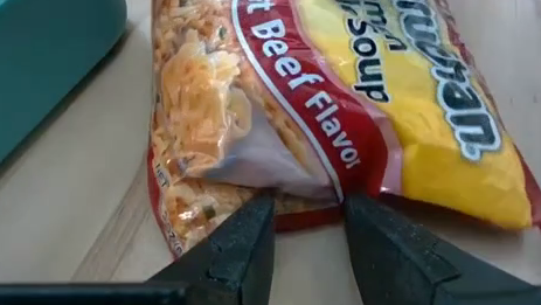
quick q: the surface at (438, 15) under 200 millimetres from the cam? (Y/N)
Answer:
Y
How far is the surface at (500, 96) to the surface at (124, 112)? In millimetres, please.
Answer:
~138 millimetres
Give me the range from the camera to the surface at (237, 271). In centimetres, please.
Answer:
~6.2 centimetres
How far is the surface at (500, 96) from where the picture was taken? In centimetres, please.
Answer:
~13.1 centimetres
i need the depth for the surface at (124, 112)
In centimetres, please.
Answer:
~14.6 centimetres
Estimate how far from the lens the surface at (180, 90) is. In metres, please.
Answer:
~0.106 metres
